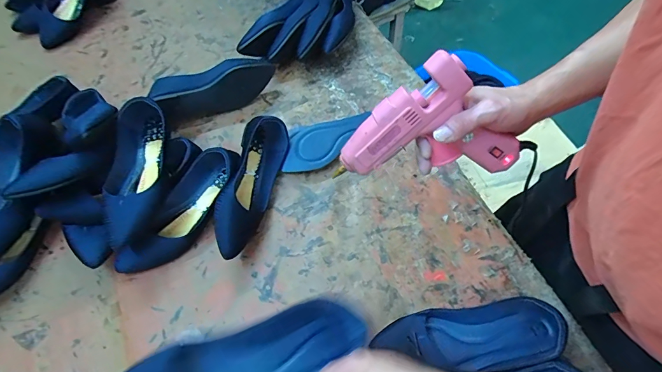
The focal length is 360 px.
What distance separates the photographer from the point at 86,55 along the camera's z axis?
0.864m

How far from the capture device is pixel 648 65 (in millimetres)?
290

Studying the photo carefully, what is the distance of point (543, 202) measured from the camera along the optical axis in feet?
1.838

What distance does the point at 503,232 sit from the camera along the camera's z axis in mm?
594

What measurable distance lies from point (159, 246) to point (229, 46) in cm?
51.5

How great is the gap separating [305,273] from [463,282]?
0.250 meters

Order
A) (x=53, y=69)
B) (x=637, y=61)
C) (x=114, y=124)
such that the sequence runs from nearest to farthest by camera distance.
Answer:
(x=637, y=61) < (x=114, y=124) < (x=53, y=69)

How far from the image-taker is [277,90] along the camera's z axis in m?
0.764

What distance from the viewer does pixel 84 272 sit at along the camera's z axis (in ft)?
1.929

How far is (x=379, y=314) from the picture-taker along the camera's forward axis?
0.534 metres

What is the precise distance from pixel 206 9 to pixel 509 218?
0.887 metres

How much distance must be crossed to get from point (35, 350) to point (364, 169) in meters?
0.575

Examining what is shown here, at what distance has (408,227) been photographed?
0.610 metres

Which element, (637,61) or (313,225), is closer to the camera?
(637,61)

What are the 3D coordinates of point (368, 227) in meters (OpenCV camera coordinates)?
(0.065, 0.071, 0.611)

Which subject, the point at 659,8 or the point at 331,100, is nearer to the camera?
the point at 659,8

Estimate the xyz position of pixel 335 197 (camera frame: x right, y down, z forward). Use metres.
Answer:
(0.009, 0.021, 0.639)

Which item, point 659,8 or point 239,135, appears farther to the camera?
point 239,135

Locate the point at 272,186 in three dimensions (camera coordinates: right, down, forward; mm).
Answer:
(-107, 2, 652)

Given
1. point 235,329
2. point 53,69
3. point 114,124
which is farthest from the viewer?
point 53,69

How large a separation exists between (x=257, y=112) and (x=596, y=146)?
580 millimetres

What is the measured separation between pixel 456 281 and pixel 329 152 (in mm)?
308

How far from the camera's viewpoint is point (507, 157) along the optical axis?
1.347 ft
